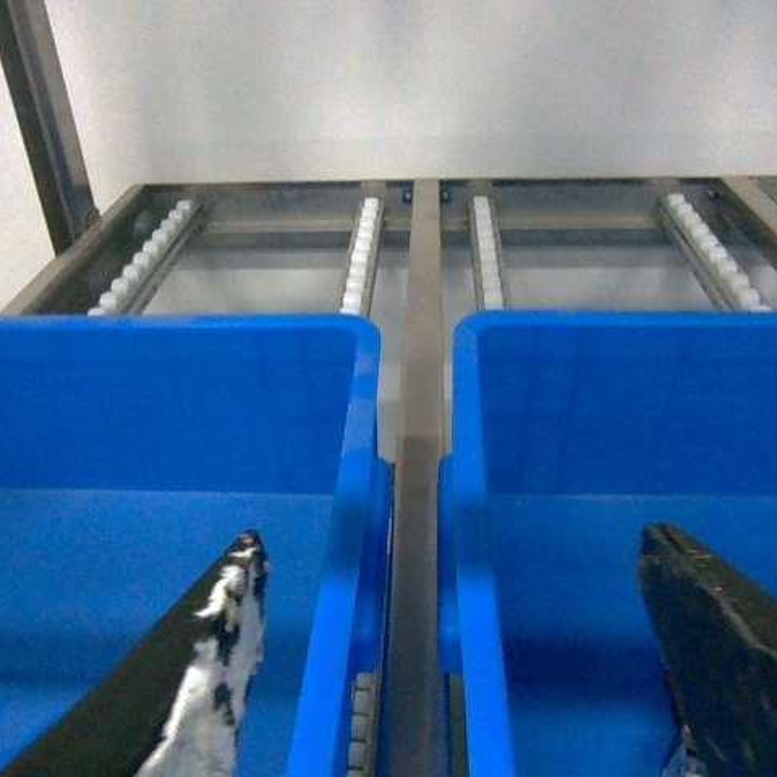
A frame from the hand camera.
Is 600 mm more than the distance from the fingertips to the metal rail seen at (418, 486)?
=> yes
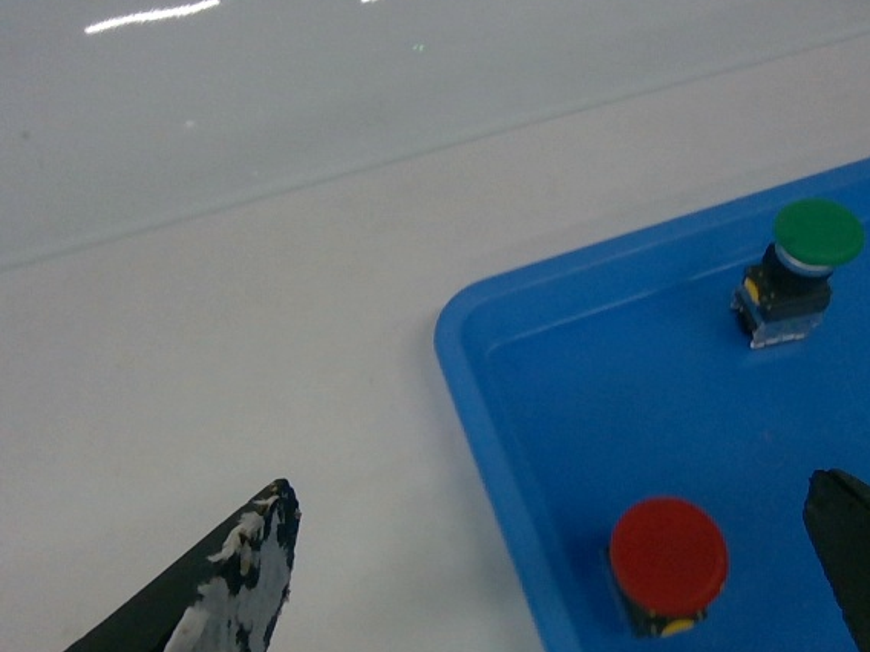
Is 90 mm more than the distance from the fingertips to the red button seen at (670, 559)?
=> no
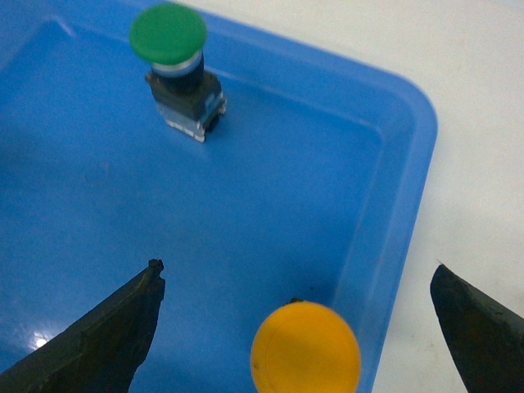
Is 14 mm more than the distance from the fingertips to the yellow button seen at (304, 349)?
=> no
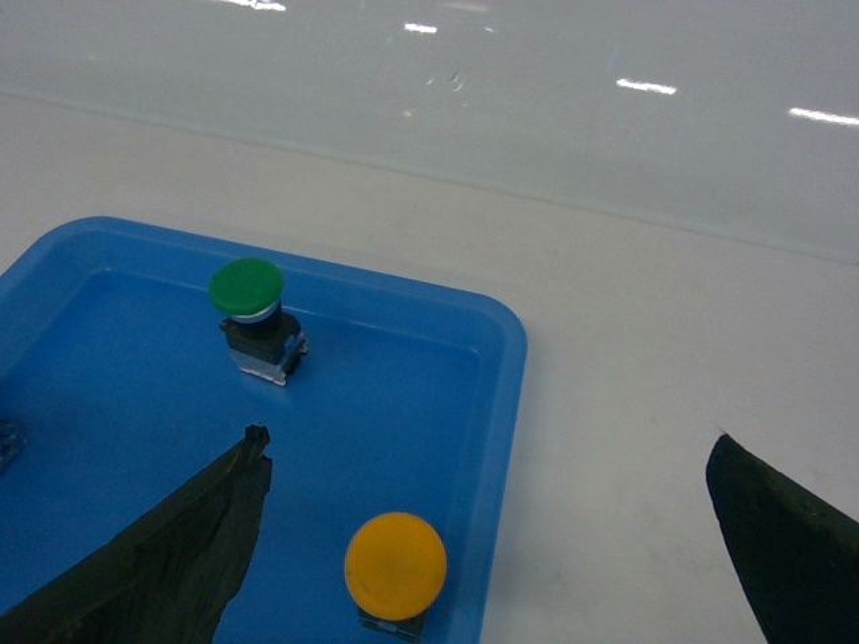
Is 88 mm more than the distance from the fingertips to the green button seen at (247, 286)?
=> no
